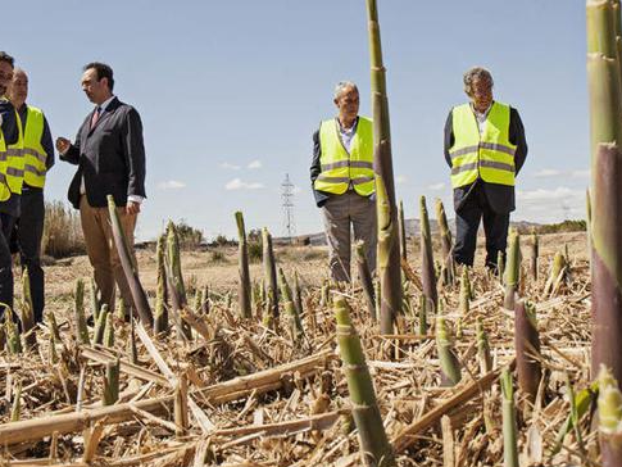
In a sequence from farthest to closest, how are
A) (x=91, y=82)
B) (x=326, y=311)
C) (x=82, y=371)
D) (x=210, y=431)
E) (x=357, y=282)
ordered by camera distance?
(x=91, y=82)
(x=357, y=282)
(x=326, y=311)
(x=82, y=371)
(x=210, y=431)

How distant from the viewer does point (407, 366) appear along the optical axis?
6.91 feet

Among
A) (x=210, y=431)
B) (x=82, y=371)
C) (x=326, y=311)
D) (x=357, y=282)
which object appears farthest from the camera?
(x=357, y=282)

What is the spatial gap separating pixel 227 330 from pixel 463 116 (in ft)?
14.3

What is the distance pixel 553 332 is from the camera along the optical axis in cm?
214

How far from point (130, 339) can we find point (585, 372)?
1.54 metres

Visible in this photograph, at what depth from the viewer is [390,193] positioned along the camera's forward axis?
2.21 metres

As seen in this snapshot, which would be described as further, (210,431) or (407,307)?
(407,307)

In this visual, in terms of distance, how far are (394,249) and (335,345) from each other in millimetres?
378

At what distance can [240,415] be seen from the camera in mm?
2119

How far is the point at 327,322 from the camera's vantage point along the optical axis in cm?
290

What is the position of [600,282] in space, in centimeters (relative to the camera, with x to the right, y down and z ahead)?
(47, 8, 120)

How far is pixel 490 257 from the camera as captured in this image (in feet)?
20.4

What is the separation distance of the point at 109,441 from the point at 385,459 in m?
0.92

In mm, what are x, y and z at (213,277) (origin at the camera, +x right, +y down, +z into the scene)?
(-1655, 747, 12181)

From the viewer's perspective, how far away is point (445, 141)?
6.56 metres

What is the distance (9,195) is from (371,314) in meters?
3.39

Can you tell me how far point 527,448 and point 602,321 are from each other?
41cm

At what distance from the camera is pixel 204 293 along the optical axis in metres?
4.13

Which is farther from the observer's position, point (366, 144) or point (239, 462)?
point (366, 144)

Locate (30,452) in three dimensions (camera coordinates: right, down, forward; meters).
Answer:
(-0.80, 0.62, 2.04)

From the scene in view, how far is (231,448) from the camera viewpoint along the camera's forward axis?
1.90m

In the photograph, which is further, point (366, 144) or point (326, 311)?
point (366, 144)
